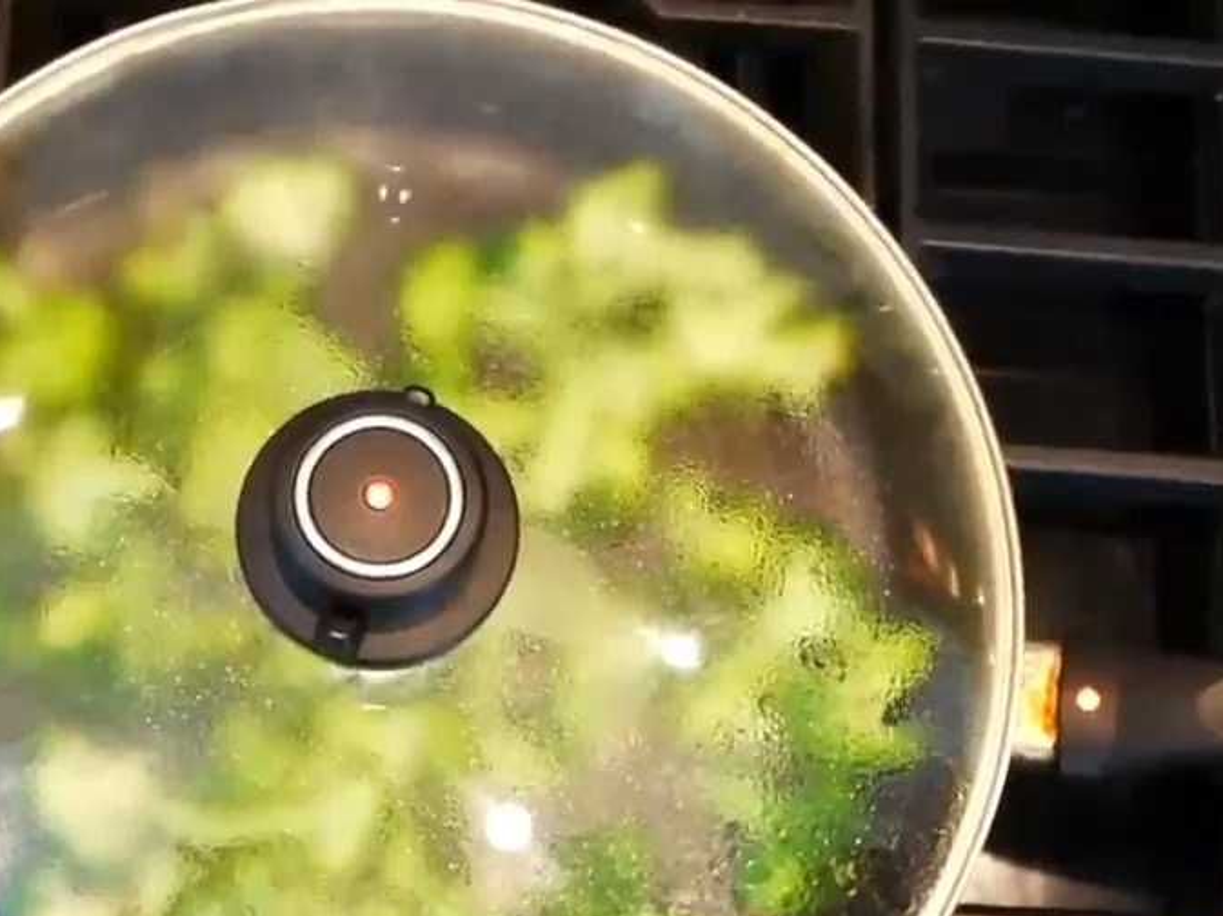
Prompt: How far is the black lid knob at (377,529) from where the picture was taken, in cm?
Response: Depth: 76.6cm.

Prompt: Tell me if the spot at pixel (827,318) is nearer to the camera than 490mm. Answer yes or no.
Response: no

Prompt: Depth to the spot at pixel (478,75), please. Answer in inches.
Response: The depth is 34.0in.

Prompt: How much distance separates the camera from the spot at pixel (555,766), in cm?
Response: Close to 83.1cm.

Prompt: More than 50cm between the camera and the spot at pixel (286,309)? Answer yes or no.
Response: yes

